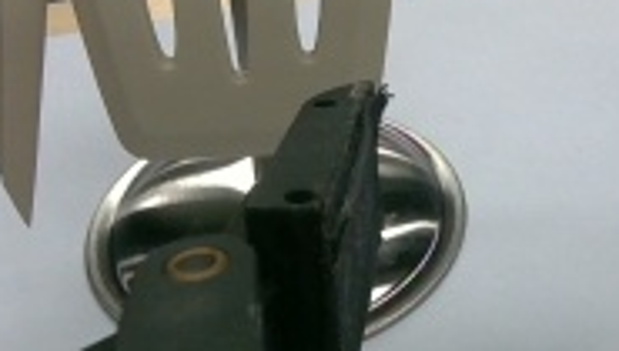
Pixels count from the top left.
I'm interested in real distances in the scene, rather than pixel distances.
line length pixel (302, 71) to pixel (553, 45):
27.3 centimetres
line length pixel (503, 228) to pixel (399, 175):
5.1 centimetres
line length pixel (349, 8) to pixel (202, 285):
11.7 centimetres
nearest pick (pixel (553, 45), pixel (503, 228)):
pixel (503, 228)
